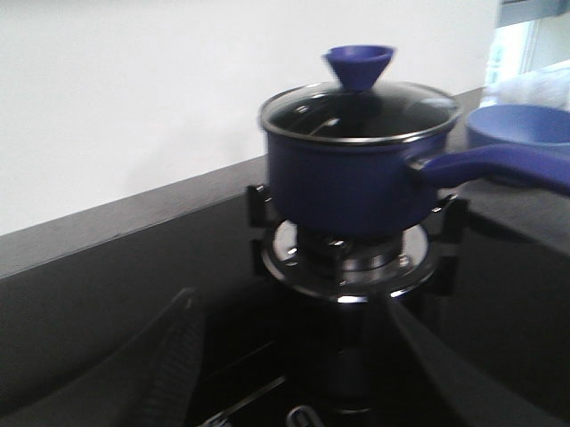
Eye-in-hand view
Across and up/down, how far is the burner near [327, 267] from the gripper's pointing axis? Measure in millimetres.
Right 41 millimetres; down 123 millimetres
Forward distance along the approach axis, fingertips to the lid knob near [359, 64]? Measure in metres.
0.252 metres
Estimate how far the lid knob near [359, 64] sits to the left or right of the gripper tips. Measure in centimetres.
Right 6.0 centimetres
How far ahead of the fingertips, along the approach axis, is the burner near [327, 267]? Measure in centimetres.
24.3 centimetres
